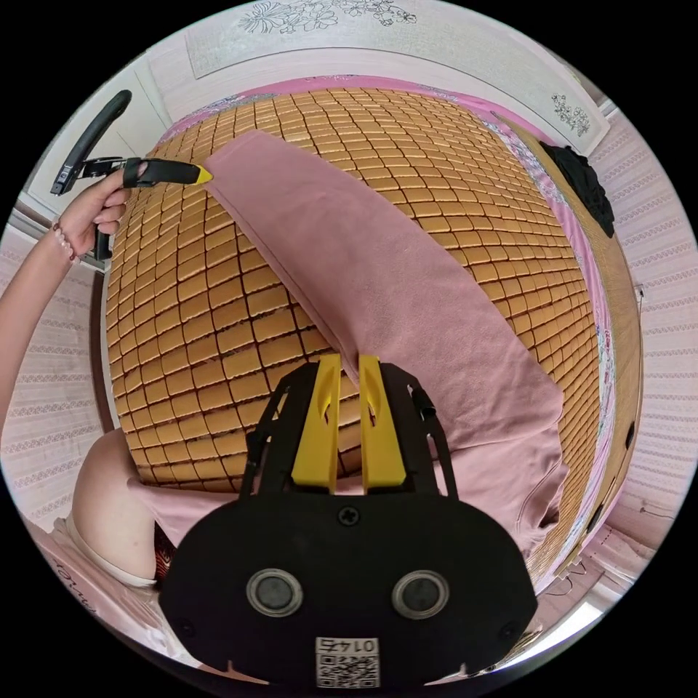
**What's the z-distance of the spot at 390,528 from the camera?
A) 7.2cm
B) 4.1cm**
B

